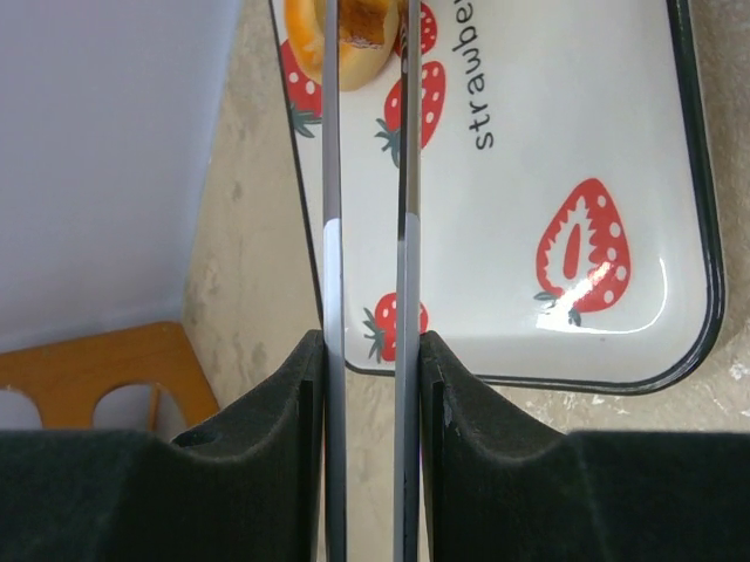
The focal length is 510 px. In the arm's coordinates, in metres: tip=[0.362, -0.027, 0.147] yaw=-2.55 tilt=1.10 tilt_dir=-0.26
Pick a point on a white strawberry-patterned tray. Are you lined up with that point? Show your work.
White strawberry-patterned tray: at (575, 289)
Spot straight below the gripper: (600, 293)
Offset right in the image ≈ -0.012 m
Offset up in the image ≈ 0.001 m
Image right, in the arm's axes = (cos(yaw), sin(yaw)) = (cos(-2.55), sin(-2.55)) = (-0.830, -0.558)
Image up, in the arm's axes = (-sin(yaw), cos(yaw)) = (0.558, -0.830)
Move = offset right · image right + offset up · image up = -0.012 · (-0.830, -0.558) + 0.001 · (0.558, -0.830) = (0.011, 0.006) m
New position = tip + move = (0.362, -0.027) + (0.011, 0.006) = (0.373, -0.021) m
Length of the move = √(0.011² + 0.006²) = 0.013 m
Lined up (within 0.02 m)? 0.013 < 0.02, so yes
